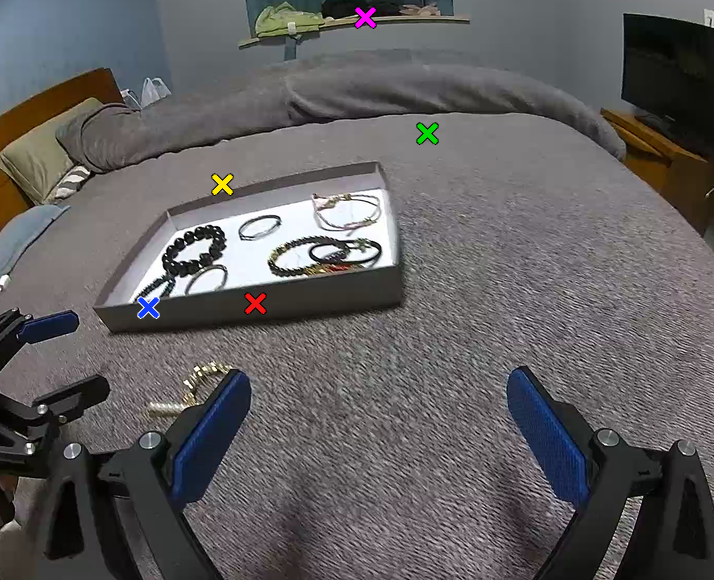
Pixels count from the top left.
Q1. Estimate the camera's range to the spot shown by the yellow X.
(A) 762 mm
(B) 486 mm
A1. B

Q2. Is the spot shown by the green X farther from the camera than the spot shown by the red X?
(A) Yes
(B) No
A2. A

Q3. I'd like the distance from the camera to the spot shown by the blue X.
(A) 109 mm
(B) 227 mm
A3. B

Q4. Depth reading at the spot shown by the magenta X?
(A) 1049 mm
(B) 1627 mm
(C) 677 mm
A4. B

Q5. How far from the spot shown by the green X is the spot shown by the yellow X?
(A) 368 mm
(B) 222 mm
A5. A

